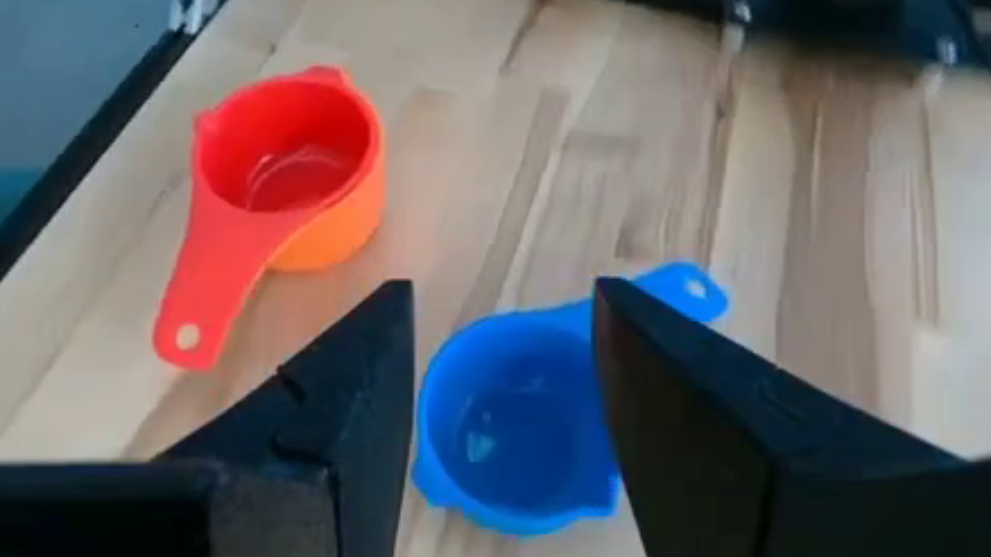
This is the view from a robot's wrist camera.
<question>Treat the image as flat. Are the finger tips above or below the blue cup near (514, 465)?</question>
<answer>above</answer>
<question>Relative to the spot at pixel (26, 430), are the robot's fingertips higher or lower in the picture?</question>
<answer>higher</answer>
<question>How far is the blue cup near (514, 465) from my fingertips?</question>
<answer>0.195 metres</answer>
